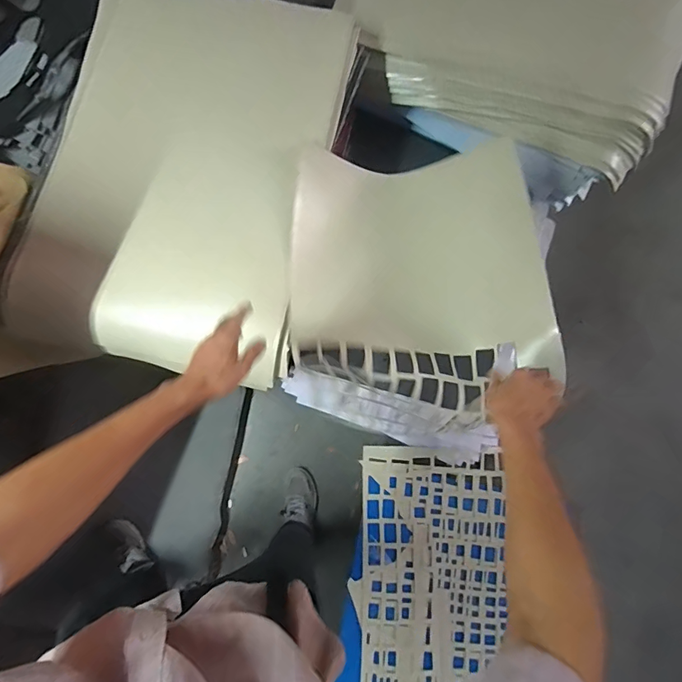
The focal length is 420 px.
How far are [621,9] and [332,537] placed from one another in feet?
5.592

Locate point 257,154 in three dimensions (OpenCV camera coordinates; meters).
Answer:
(-0.186, -0.419, 0.938)

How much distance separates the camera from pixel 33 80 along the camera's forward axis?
1.086m

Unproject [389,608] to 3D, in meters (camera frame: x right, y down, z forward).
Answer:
(0.138, 0.756, 1.181)

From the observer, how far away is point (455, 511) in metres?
1.234

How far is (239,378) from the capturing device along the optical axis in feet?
1.786

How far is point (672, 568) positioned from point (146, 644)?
2.044 m

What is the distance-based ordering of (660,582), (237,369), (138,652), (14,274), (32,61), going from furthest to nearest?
(660,582) → (32,61) → (14,274) → (237,369) → (138,652)

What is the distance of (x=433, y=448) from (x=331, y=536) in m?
0.441

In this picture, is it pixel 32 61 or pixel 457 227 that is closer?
pixel 457 227

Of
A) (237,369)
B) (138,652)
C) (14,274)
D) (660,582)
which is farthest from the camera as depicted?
(660,582)

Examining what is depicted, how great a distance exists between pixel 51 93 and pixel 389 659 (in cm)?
178.0

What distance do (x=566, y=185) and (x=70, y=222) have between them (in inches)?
52.88

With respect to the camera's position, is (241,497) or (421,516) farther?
(241,497)

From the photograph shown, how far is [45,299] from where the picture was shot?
37.59 inches

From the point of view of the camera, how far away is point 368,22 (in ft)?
3.658

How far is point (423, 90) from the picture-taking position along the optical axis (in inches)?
46.60

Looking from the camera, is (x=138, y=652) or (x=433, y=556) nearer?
(x=138, y=652)

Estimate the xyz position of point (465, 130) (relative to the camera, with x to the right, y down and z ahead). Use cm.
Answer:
(37.5, -63.8, 126.7)

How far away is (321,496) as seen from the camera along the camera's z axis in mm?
1374

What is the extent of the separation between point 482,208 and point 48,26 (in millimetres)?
1196

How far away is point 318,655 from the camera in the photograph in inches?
20.25

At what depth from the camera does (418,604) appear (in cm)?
117.9
